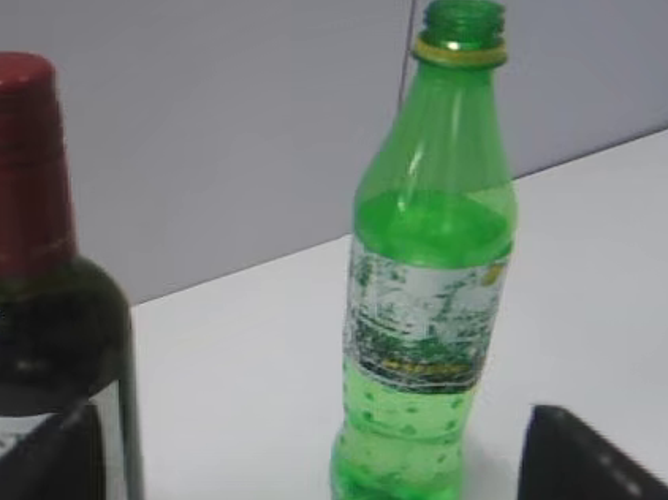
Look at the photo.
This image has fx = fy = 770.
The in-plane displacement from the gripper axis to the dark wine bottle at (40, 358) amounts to 0.07 m to the left and 0.03 m down.
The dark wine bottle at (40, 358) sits 0.12 m from the gripper's fingertips.
